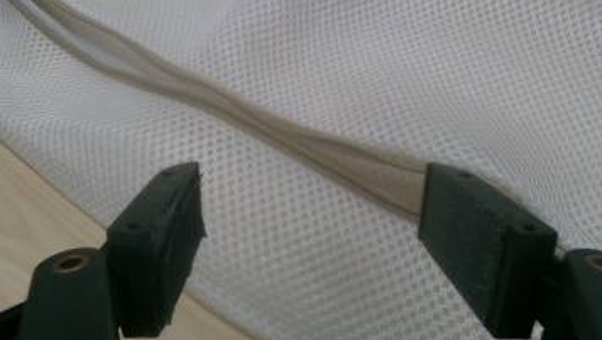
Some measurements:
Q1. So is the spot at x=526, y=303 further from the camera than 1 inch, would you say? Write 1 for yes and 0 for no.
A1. 1

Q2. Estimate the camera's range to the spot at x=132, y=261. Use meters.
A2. 0.063 meters.

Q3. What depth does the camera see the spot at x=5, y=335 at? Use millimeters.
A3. 57 millimeters.

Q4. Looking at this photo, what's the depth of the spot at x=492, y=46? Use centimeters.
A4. 20.0 centimeters.

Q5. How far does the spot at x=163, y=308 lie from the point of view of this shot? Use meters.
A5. 0.067 meters.

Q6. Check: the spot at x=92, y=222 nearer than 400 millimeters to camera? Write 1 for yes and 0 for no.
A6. 1

